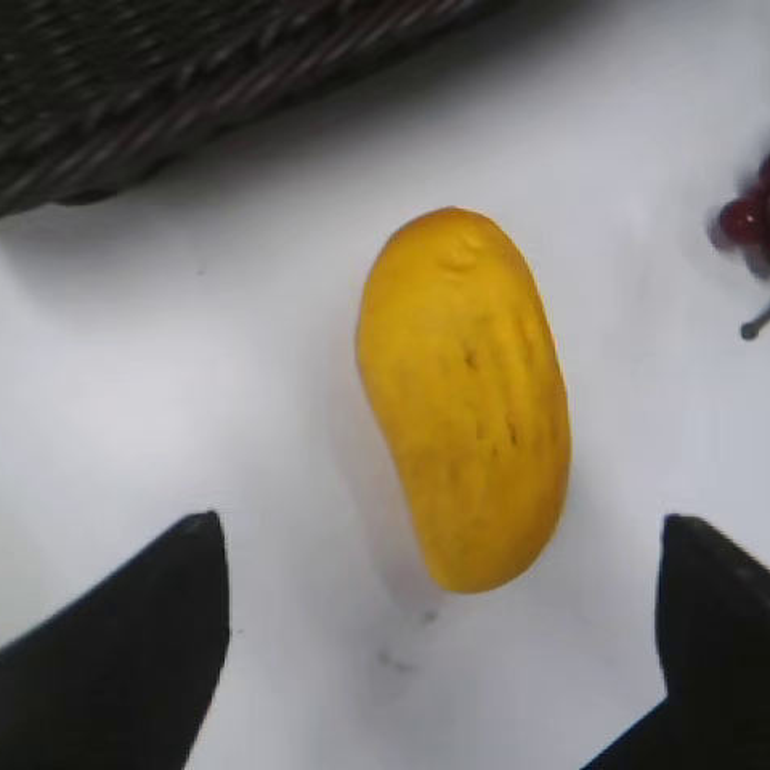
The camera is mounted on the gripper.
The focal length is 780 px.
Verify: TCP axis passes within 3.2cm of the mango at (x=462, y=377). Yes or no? yes
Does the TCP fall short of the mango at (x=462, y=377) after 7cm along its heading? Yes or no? yes
